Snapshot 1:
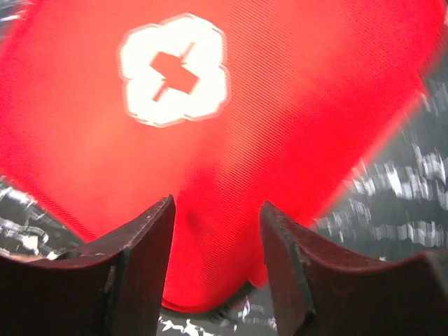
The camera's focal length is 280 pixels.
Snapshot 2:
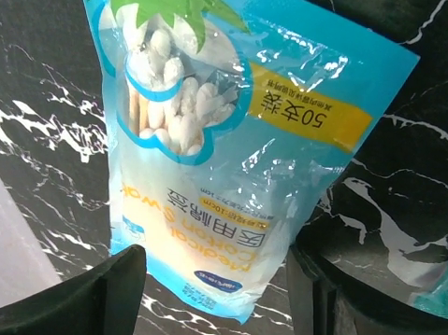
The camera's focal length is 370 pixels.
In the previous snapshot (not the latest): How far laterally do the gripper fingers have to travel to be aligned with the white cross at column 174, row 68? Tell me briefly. Looks like 1.0 in to the left.
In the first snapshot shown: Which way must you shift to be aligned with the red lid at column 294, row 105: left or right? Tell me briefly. Going by the photo, right.
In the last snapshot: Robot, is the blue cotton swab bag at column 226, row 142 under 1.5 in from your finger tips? nope
